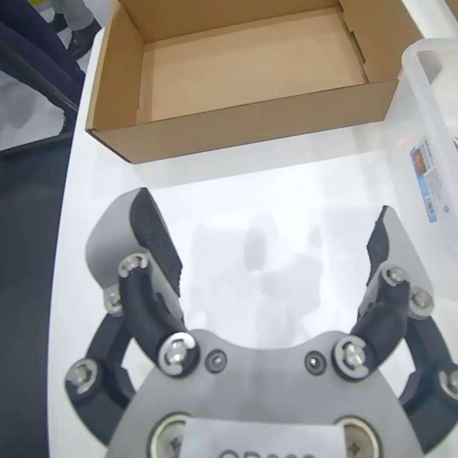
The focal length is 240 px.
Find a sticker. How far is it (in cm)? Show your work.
Location: (427, 174)
Opposite edges: (418, 145), (438, 214)
Size in the image = sqrt((438 - 418)^2 + (214 - 145)^2) = 72 px
Physical size: about 5.4 cm
Depth = focal length * physical size / size in the image = 240 * 5.4 / 72 = 18.0 cm
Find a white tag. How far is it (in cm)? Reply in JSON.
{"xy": [206, 438], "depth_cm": 4.8}
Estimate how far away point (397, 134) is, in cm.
21.5
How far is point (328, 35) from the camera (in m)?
0.308
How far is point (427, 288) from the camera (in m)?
0.083
